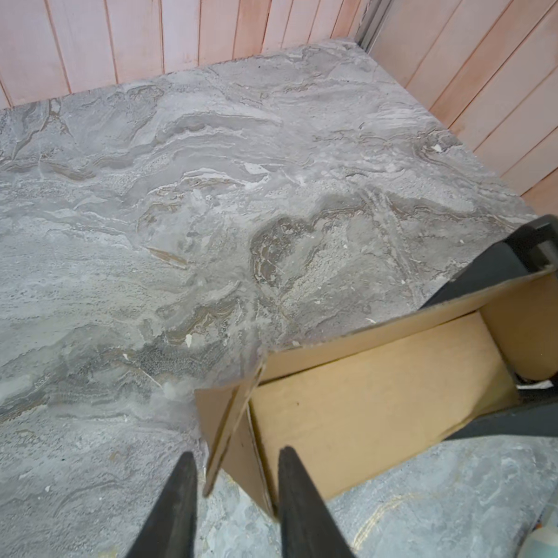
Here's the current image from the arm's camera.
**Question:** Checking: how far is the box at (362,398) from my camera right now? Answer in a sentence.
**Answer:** The distance from the camera to the box comes out to 5.4 inches.

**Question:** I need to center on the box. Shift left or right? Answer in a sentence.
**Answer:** Aligning the TCP with the box requires a shift to the right.

